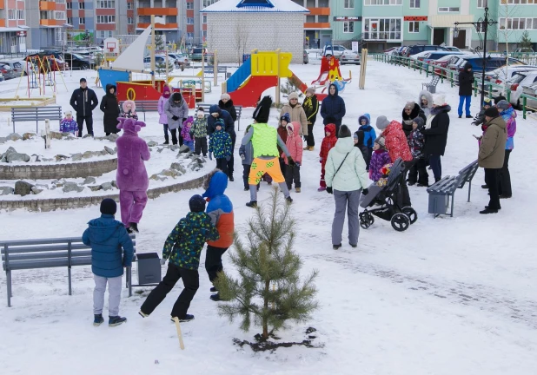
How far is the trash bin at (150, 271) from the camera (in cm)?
809.4
